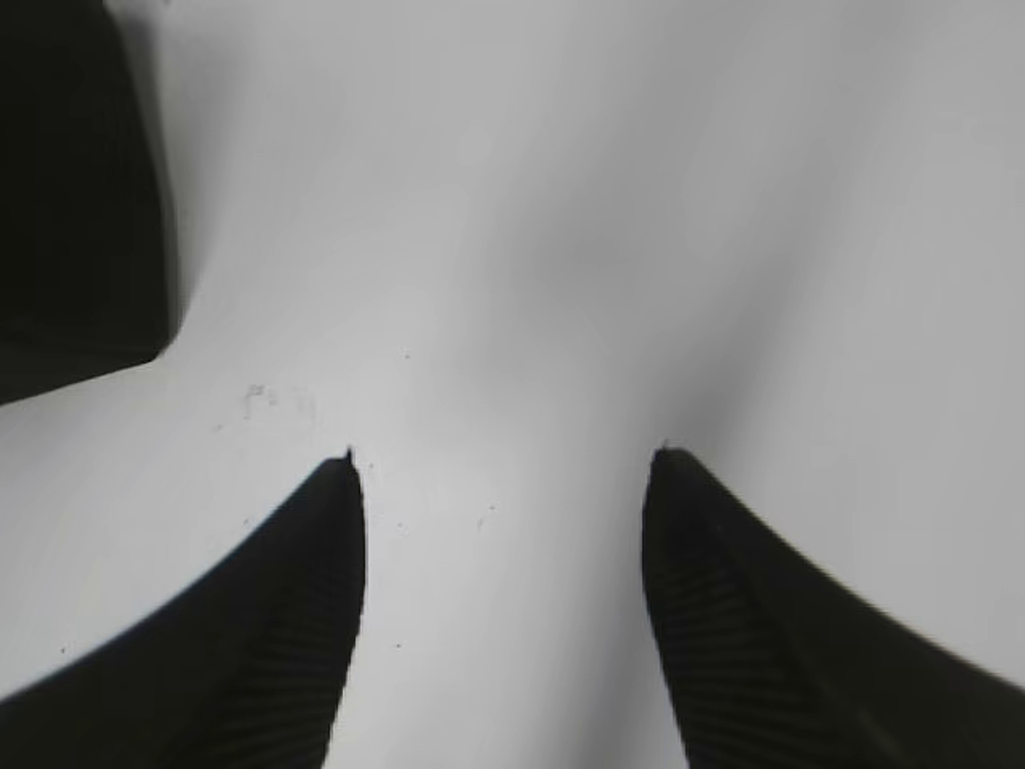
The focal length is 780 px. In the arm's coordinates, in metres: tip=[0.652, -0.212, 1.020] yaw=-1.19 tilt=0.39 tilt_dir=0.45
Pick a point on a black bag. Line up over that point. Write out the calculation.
Black bag: at (71, 194)
Spot straight below the gripper: (513, 394)
Offset right in the image ≈ -0.157 m
Offset up in the image ≈ 0.076 m
Image right, in the arm's axes = (cos(yaw), sin(yaw)) = (cos(-1.19), sin(-1.19)) = (0.372, -0.928)
Image up, in the arm's axes = (-sin(yaw), cos(yaw)) = (0.928, 0.372)
Move = offset right * image right + offset up * image up = -0.157 * (0.372, -0.928) + 0.076 * (0.928, 0.372) = (0.012, 0.174) m
Target = tip + move = (0.652, -0.212) + (0.012, 0.174) = (0.664, -0.038) m
Length of the move = sqrt(0.012^2 + 0.174^2) = 0.174 m
Already lined up (within 0.02 m)? 0.174 >= 0.02, so no
